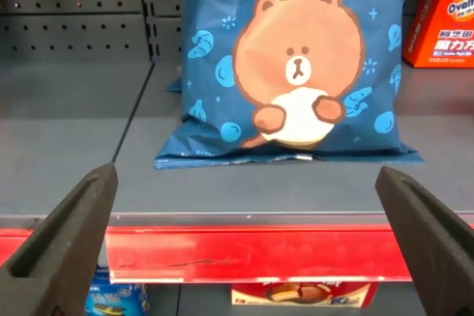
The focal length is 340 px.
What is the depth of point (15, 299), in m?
0.07
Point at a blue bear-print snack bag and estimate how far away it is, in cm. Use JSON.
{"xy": [292, 78], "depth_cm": 26.1}
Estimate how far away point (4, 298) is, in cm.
6.8
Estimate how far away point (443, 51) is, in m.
0.41
